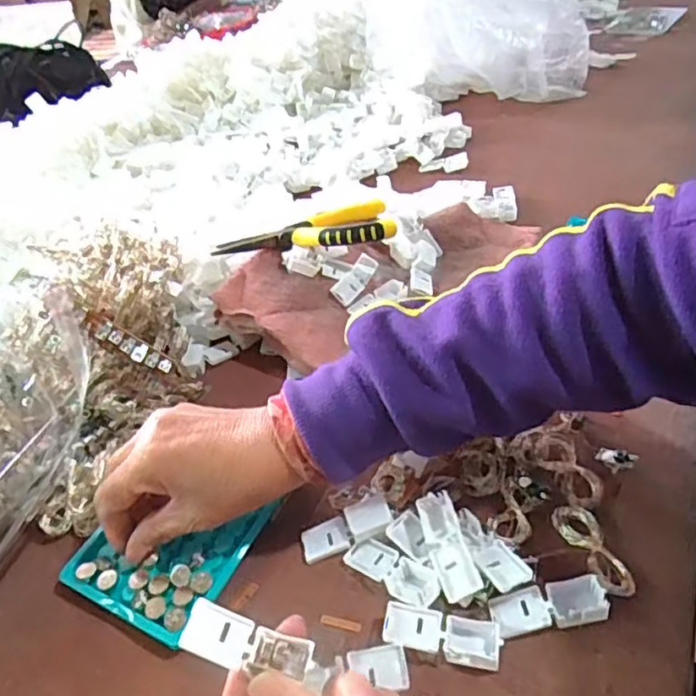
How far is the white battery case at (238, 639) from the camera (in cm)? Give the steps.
Edges: (187, 622), (307, 670)
Real span ≈ 5.4 cm
Span in pixels = √((307 - 187)² + (670 - 622)²) = 129 px
Focal length ≈ 620 px
Depth = focal length · real span / span in pixels = 620 · 5.4 / 129 = 26.0 cm
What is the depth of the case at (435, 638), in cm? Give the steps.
Edges: (383, 624), (500, 649)
Real span ≈ 5.9 cm
Span in pixels = √((500 - 383)² + (649 - 624)²) = 120 px
Depth = focal length · real span / span in pixels = 620 · 5.9 / 120 = 30.5 cm
